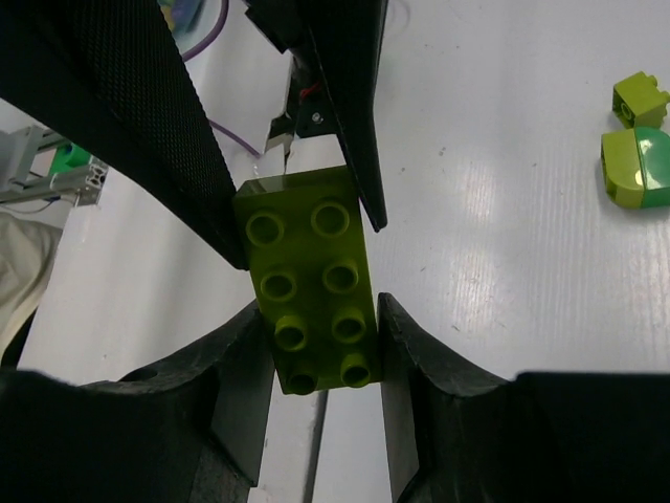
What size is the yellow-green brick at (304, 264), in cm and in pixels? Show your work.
True size: about 6.5 cm
Edge pixels: (291, 174), (324, 389)
Size in the image = sqrt((324 - 291)^2 + (389 - 174)^2) = 218 px
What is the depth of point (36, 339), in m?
0.684
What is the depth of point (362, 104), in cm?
7.8
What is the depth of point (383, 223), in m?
0.107
